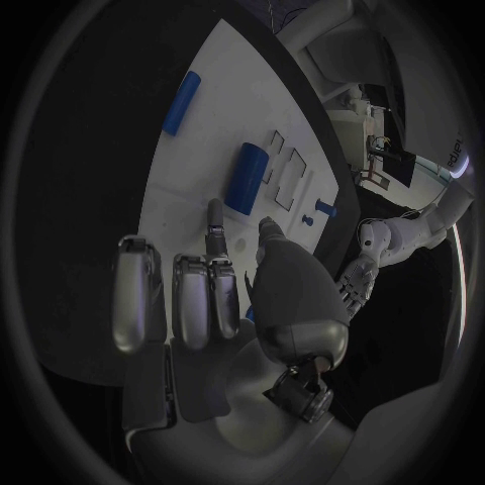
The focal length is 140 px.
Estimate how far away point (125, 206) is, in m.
0.109
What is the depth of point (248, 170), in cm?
13.0
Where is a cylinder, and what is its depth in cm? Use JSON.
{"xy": [252, 164], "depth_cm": 12.8}
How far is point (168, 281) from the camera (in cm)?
15.0
